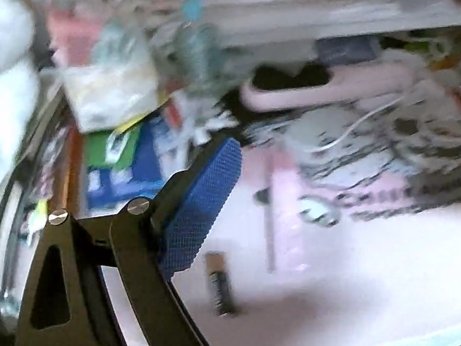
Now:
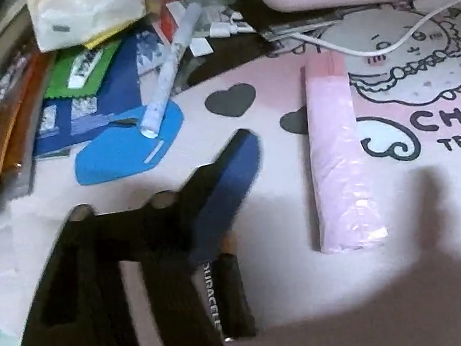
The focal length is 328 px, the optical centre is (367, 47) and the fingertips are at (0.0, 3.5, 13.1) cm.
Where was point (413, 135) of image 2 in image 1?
[335, 210]
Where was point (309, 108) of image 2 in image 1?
[271, 188]
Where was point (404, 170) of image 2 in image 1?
[325, 232]
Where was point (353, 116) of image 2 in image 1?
[297, 197]
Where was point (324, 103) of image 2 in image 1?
[280, 188]
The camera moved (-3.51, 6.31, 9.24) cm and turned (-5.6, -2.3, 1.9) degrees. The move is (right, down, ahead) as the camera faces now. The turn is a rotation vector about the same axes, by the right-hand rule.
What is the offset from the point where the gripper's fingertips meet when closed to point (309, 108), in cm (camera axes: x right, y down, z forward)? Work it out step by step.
Match in image 1: (271, 188)
Lens distortion: too large to triangulate
Depth ≈ 15.8 cm
Right of the camera = (x - centre x) × depth / focal length = (309 - 367) × 15.8 / 328 = -2.8 cm
Down from the camera = (y - centre y) × depth / focal length = (108 - 47) × 15.8 / 328 = 2.9 cm
From the fingertips = (right, down, depth) - fingertips = (-2.8, 2.9, 15.8) - (0.0, 3.5, 13.1) = (-2.8, -0.6, 2.7) cm
Is that point where the fingertips would close? no
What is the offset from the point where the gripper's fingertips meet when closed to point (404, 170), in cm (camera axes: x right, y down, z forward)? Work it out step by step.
Match in image 1: (325, 232)
Lens distortion: too large to triangulate
Depth ≈ 14.4 cm
Right of the camera ≈ 1.7 cm
Down from the camera ≈ 5.7 cm
From the fingertips = (right, down, depth) - fingertips = (1.7, 5.7, 14.4) - (0.0, 3.5, 13.1) = (1.7, 2.2, 1.3) cm
Is that point where the fingertips would close? no
